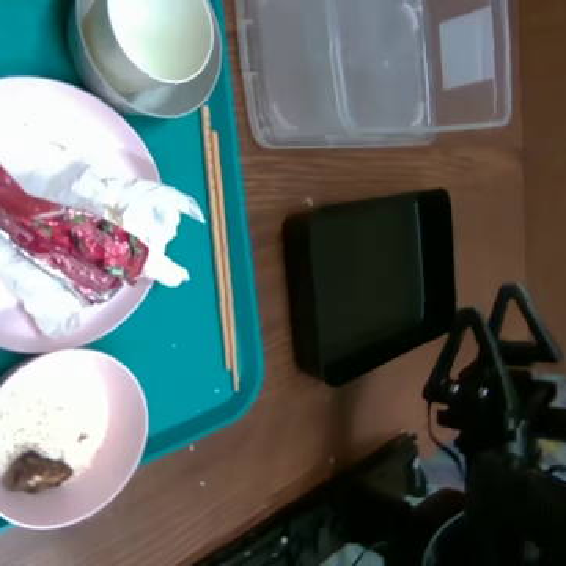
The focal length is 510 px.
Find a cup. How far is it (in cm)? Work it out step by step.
Location: (150, 36)
Endpoints: (88, 47), (213, 47)
Size in pixels = 213 - 88 = 125 px
True size ≈ 8.0 cm
Distance = focal length · true size / size in pixels = 510 · 8.0 / 125 = 32.6 cm
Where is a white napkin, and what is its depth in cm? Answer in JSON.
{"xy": [142, 205], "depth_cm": 36.2}
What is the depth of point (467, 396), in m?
0.39
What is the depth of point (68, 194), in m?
0.35
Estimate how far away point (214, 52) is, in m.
0.40
